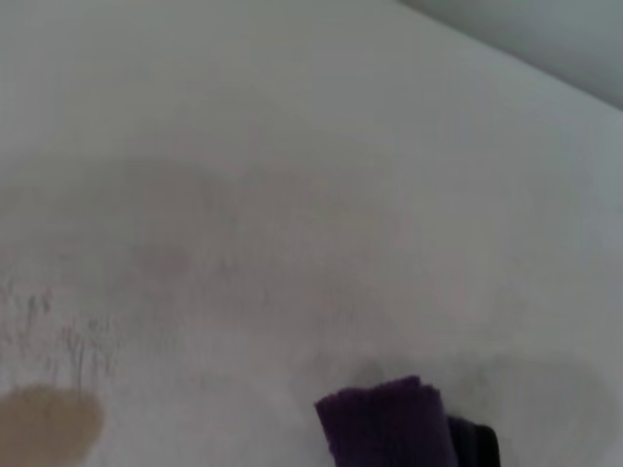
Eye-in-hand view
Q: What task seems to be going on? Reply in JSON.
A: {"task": "wiping a marked surface with a cloth"}
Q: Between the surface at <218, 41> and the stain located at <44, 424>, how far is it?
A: around 21.8 cm
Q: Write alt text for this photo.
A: A dim, blurry view of a pale, smudged surface with a purple cloth at the bottom edge and a tan patch in the lower left corner.
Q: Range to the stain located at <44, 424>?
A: around 23.9 cm
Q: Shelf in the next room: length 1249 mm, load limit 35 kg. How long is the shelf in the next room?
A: The shelf in the next room is 1249 mm long.
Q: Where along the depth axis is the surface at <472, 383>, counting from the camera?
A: around 28.5 cm
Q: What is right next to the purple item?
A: A black object, on its right
